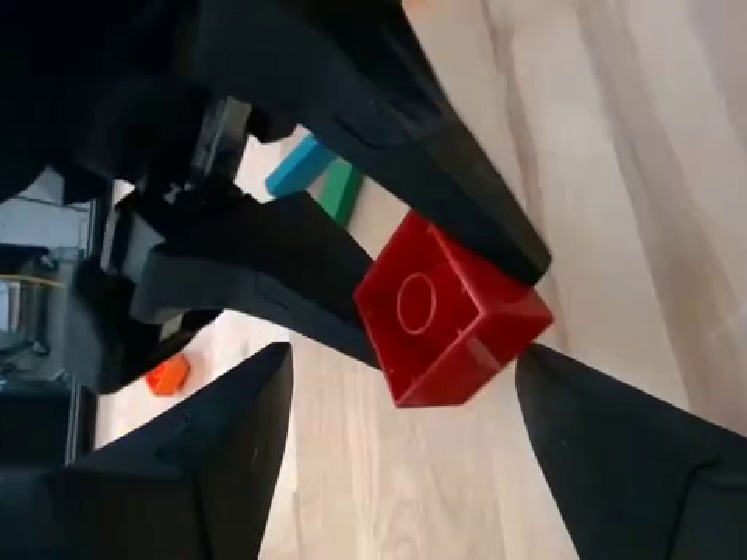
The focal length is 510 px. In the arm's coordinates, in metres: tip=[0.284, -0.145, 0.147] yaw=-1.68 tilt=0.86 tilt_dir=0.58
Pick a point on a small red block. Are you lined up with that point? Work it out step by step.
Small red block: at (453, 318)
Where the gripper would land, going straight down: (402, 372)
Error right in the picture ≈ 0.018 m
Error up in the picture ≈ 0.008 m
Picture right, in the arm's axes = (cos(yaw), sin(yaw)) = (cos(-1.68), sin(-1.68)) = (-0.109, -0.994)
Picture up, in the arm's axes = (-sin(yaw), cos(yaw)) = (0.994, -0.109)
Move = error right × picture right + error up × picture up = 0.018 × (-0.109, -0.994) + 0.008 × (0.994, -0.109) = (0.006, -0.019) m
New position = tip + move = (0.284, -0.145) + (0.006, -0.019) = (0.290, -0.164) m
Distance to move = √(0.006² + (-0.019)²) = 0.01992 m
Lined up (within 0.02 m)? 0.01992 < 0.02, so yes
